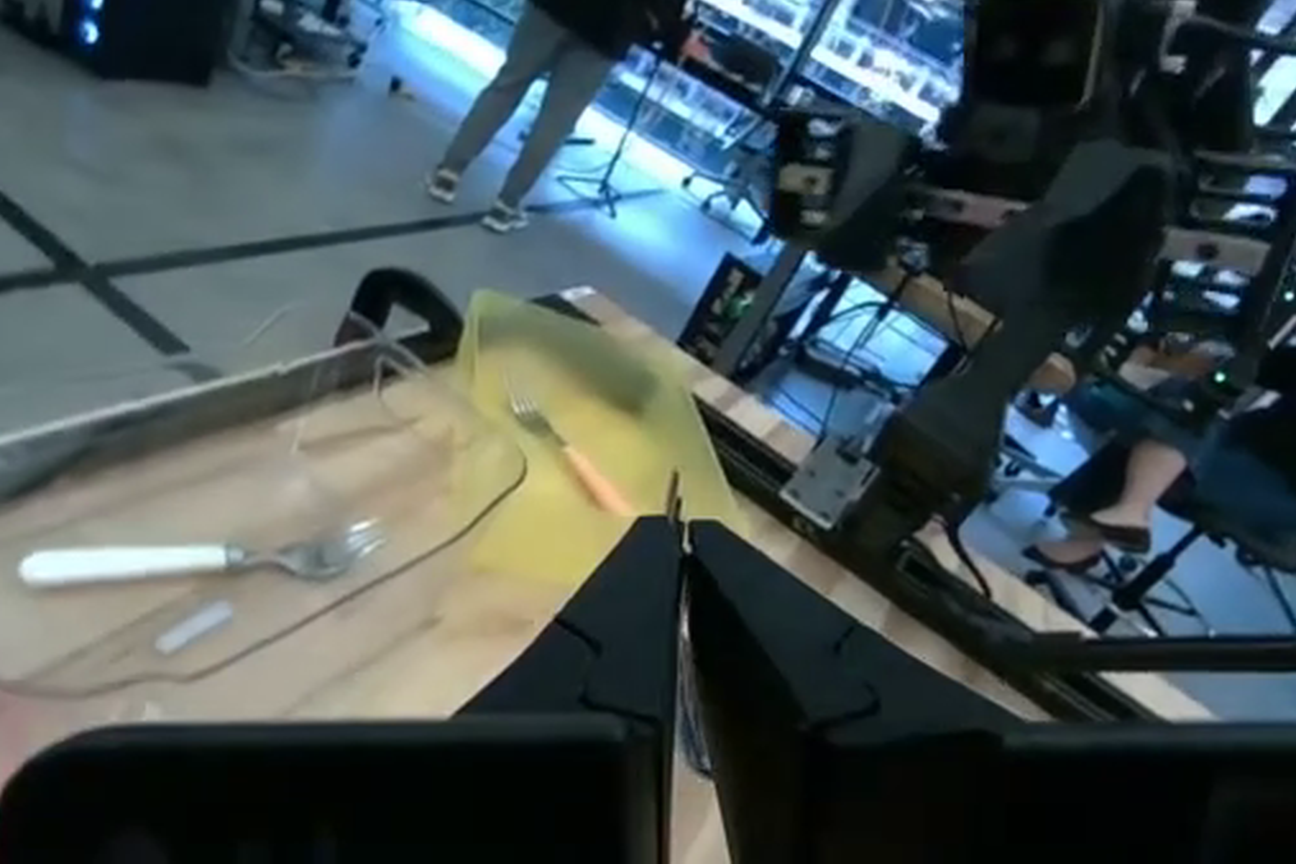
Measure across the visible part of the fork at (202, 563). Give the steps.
Physical size ≈ 16.9 cm
Edge pixels: (24, 580), (376, 547)
Apparent size = √((376 − 24)² + (580 − 547)²) = 354 px
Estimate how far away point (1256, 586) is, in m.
3.31
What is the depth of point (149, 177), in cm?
246.5
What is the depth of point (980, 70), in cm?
29.9
